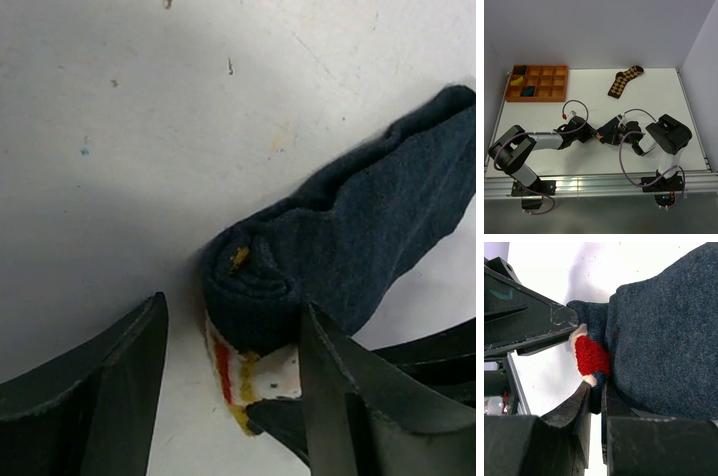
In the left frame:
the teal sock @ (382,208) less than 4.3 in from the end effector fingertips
Yes.

